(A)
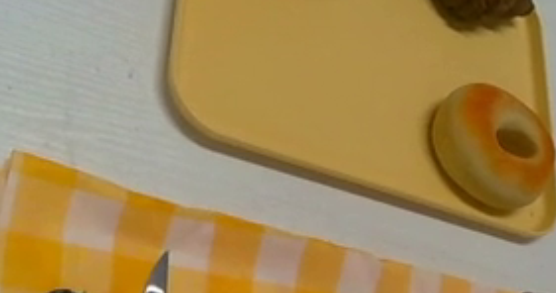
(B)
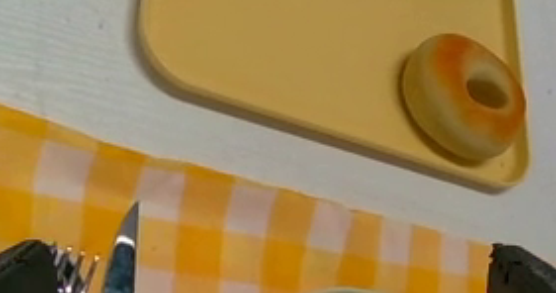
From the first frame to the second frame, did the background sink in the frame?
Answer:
No.
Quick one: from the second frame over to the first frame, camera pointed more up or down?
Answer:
Up.
